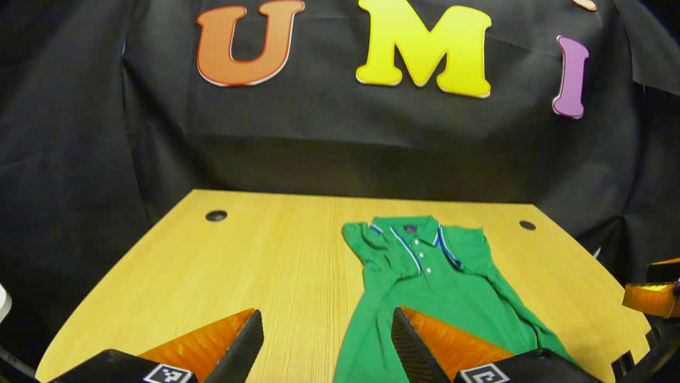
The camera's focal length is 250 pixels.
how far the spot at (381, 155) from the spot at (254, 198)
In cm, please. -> 31.6 cm
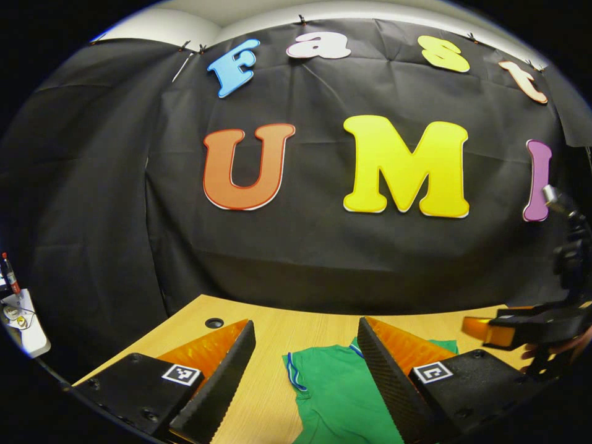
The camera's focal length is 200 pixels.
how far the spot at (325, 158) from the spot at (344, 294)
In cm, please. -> 39.3 cm
